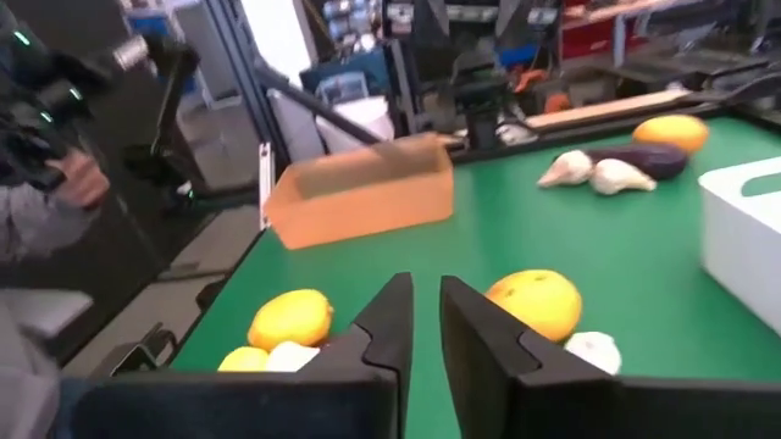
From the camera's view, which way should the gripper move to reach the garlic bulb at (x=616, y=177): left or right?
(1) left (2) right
2
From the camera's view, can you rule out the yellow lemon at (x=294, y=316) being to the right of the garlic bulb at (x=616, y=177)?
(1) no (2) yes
2
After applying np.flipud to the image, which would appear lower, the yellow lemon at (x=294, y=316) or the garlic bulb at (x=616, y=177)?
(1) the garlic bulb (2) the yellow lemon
1
